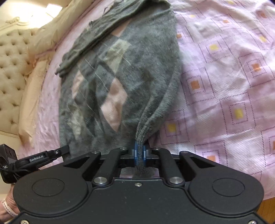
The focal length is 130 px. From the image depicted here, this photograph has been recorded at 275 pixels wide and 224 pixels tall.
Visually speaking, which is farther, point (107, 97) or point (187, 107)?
point (107, 97)

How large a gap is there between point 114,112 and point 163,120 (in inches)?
3.44

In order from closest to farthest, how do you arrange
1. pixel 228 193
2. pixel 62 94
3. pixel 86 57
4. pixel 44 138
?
1. pixel 228 193
2. pixel 86 57
3. pixel 62 94
4. pixel 44 138

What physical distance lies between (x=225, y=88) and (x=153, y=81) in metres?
0.089

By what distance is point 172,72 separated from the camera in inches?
5.84

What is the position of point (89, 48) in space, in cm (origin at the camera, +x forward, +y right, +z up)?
(30.3, -13.6, 18.0)

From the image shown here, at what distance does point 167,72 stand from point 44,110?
1.965ft

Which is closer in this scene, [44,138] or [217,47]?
[217,47]

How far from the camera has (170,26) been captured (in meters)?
0.160

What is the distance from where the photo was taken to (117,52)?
0.219 metres

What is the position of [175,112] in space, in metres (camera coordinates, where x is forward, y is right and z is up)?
(0.141, 0.041, 0.000)

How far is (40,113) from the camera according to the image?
55.3cm

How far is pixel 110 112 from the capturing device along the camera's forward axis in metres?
0.200

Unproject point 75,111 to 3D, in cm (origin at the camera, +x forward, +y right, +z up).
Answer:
(27.3, -14.9, 0.6)

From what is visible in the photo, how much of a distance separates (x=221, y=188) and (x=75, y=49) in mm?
478

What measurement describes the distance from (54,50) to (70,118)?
0.883 metres

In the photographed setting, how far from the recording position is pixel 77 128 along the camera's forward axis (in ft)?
0.845

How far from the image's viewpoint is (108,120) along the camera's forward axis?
0.200m

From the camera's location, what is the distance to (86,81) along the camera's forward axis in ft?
0.876

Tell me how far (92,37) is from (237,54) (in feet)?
1.160

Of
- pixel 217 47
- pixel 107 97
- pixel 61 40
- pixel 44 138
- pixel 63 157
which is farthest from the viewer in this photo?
pixel 61 40

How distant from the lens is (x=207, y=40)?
133 mm
